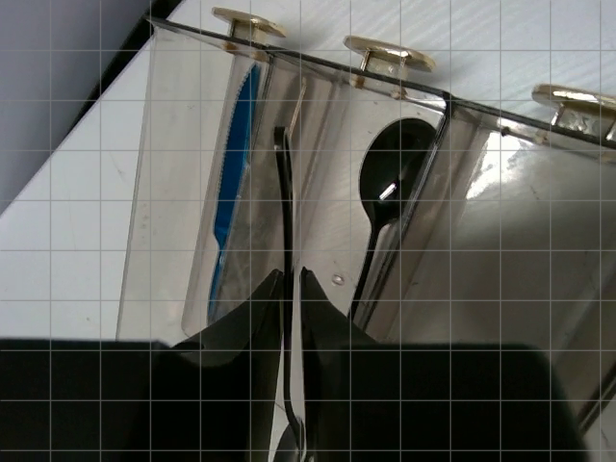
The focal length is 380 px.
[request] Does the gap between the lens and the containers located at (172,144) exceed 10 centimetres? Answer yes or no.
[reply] Yes
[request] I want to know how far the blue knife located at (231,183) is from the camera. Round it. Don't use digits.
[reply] Twenty-six centimetres
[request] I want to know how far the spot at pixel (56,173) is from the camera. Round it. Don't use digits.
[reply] Thirty-eight centimetres
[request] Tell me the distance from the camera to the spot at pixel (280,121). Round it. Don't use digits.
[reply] Twenty-three centimetres
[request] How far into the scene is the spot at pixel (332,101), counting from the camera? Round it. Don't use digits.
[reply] Twenty-one centimetres
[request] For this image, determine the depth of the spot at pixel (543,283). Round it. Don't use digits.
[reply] Seventeen centimetres
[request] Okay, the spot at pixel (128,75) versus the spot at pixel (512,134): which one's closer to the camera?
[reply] The spot at pixel (512,134)
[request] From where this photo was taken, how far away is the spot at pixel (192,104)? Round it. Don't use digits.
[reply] Twenty-five centimetres
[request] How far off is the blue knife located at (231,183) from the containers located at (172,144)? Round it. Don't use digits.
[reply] Four centimetres
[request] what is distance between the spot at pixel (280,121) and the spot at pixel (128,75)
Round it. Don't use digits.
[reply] Sixteen centimetres
